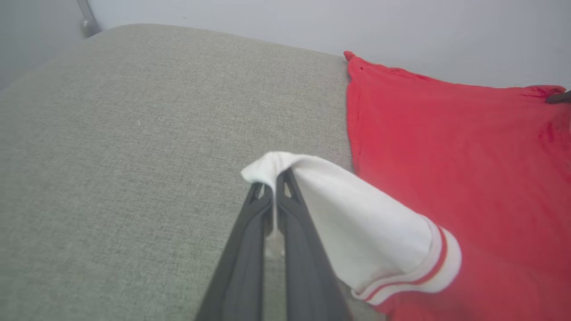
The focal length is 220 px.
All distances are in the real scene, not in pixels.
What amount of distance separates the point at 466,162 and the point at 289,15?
0.485 meters

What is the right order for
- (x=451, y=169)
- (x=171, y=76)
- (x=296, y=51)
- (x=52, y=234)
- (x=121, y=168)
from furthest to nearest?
(x=296, y=51) > (x=171, y=76) > (x=451, y=169) > (x=121, y=168) > (x=52, y=234)

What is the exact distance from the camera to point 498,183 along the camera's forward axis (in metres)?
0.209

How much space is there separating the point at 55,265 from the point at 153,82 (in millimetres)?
194

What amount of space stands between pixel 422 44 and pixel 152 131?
611mm

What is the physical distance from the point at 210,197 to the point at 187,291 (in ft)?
0.207

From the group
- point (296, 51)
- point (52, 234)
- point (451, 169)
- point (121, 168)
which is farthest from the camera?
point (296, 51)

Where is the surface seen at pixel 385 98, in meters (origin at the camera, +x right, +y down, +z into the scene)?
(0.133, -0.072, 0.285)

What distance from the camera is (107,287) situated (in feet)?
0.411

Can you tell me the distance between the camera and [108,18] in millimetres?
599

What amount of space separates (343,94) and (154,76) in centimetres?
23.3

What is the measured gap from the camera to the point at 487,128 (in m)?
0.267

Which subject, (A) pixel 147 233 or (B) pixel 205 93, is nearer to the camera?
(A) pixel 147 233

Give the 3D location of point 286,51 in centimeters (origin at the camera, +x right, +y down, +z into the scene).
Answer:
(0.4, -16.6, 35.6)

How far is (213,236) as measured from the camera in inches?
5.93

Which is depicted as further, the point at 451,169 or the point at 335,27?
the point at 335,27

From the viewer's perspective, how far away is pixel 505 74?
0.535 m

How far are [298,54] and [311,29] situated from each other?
0.236 m

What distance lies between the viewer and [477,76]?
0.552m

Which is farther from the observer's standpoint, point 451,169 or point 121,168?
point 451,169

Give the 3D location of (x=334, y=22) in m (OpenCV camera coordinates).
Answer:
(0.121, -0.312, 0.515)

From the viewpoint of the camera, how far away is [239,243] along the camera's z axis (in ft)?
0.208

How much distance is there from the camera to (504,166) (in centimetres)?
22.4
